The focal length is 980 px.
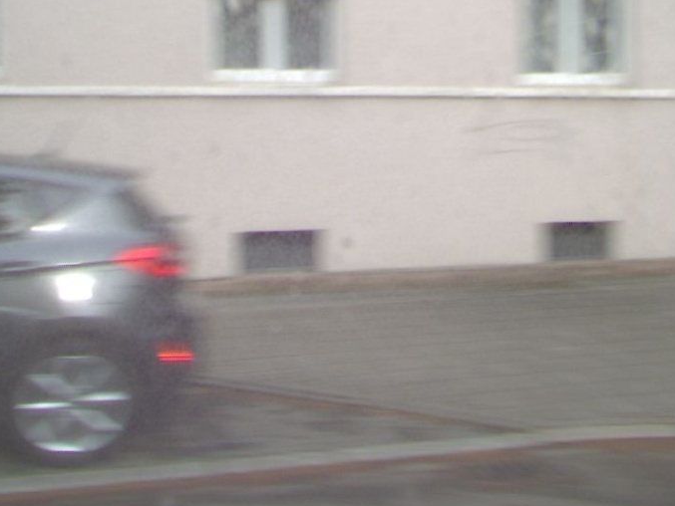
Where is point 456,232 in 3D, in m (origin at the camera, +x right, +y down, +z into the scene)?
(1.14, -0.19, 9.44)

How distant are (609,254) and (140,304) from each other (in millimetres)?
6485

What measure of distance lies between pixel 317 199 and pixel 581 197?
106 inches

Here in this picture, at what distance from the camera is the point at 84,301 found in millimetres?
4599

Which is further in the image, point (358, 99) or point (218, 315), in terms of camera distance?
point (358, 99)

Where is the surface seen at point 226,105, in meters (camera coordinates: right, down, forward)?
(-1.01, -1.30, 8.77)

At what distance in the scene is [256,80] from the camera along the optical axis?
8.99 m

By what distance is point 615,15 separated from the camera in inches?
399

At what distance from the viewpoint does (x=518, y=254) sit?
9.61 meters

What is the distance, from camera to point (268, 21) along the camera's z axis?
896cm

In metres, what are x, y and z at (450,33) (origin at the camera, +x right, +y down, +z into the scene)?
(1.08, -2.02, 9.24)

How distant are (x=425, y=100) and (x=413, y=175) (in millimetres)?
702

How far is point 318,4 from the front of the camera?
9.45 m

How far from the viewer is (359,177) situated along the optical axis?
914 centimetres

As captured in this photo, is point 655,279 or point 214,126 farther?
point 655,279

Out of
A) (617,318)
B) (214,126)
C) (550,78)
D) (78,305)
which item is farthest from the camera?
(550,78)

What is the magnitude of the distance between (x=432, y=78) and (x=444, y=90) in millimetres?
168

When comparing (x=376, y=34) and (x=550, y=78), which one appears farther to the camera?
(x=550, y=78)

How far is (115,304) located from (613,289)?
5.92 metres

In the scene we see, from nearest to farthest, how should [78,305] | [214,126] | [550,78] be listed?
1. [78,305]
2. [214,126]
3. [550,78]

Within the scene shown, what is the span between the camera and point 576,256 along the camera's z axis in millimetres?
9958

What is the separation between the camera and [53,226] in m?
4.63

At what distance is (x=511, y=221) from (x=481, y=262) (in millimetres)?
489
